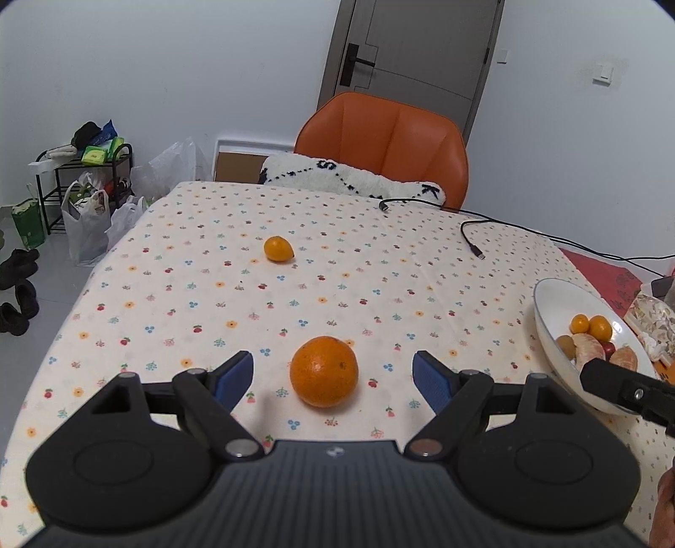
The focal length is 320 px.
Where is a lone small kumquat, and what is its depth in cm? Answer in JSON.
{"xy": [277, 249], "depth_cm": 29.1}
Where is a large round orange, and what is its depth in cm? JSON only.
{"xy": [323, 370], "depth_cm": 16.8}
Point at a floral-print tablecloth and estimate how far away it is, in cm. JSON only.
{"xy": [190, 295], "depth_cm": 23.8}
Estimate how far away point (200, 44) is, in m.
1.117
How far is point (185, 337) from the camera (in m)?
0.203
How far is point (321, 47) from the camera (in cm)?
123.7
